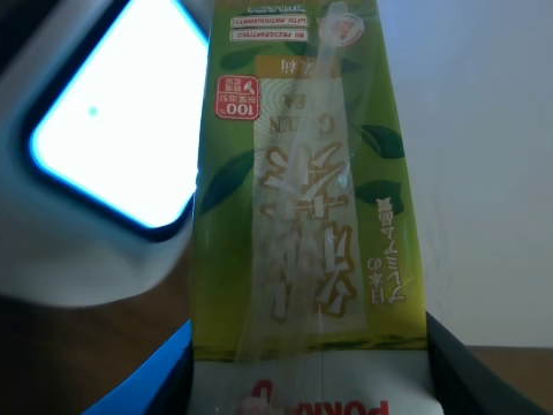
lens-to-pixel (x=512, y=372) distance	67.6 cm
pixel (x=336, y=73) camera depth	8.3 cm
lens-to-pixel (x=274, y=367) distance	6.6 cm
depth of pixel (x=370, y=121)	7.8 cm
pixel (x=370, y=121) → pixel (x=274, y=367) length	5.2 cm
distance camera to pixel (x=230, y=302)	7.0 cm
depth of pixel (x=355, y=279)	6.9 cm
